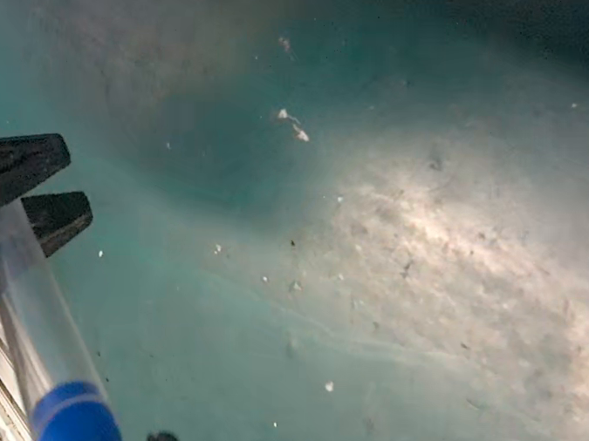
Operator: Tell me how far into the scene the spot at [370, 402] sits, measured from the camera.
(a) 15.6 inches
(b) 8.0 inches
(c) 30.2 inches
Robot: b
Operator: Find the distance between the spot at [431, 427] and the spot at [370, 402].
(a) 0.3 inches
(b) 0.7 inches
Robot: b
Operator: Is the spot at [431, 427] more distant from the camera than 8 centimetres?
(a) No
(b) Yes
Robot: b
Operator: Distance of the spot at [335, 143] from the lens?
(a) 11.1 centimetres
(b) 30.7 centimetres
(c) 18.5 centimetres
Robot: c
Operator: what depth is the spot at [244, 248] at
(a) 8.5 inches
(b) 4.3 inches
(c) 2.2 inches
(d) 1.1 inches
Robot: a
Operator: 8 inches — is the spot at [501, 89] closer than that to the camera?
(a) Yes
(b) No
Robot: a
